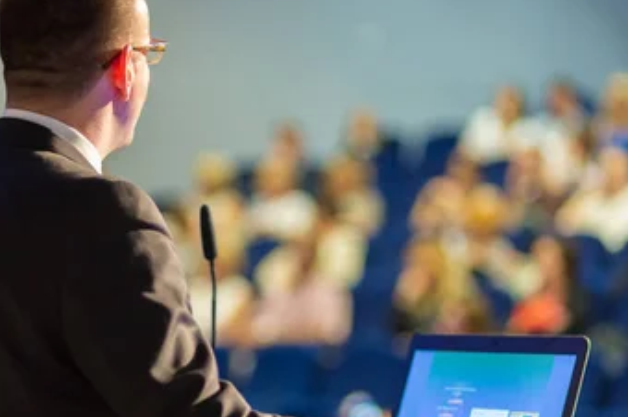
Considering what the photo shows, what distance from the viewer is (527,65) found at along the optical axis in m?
12.9

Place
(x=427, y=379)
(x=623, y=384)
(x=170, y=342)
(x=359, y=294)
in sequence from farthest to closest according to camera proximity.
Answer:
(x=359, y=294) > (x=623, y=384) > (x=427, y=379) > (x=170, y=342)

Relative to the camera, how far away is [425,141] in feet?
37.6

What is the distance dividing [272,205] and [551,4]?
446cm

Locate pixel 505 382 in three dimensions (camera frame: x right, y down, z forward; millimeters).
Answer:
(240, 219, 1944)

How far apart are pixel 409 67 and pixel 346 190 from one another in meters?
3.14

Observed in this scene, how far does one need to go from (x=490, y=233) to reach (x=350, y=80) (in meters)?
4.07

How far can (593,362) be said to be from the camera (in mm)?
6584

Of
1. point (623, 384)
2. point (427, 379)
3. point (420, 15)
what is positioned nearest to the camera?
point (427, 379)

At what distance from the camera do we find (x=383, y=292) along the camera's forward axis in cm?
807

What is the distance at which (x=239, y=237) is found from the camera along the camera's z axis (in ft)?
29.1

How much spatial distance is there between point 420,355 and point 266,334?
5.98 metres

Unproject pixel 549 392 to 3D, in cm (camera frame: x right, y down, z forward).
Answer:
(28, 22, 187)

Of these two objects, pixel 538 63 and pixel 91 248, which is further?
pixel 538 63

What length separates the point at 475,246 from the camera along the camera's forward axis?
8.15 m

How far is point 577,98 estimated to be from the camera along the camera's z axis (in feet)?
35.9

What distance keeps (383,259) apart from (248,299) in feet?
3.34

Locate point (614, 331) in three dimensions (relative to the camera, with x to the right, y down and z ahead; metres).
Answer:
(1.35, 0.55, 6.96)

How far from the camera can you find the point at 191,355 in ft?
4.88

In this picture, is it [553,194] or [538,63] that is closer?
[553,194]

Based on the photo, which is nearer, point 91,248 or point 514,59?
point 91,248

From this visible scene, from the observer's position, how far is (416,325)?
288 inches

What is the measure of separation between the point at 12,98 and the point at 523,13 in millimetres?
11516
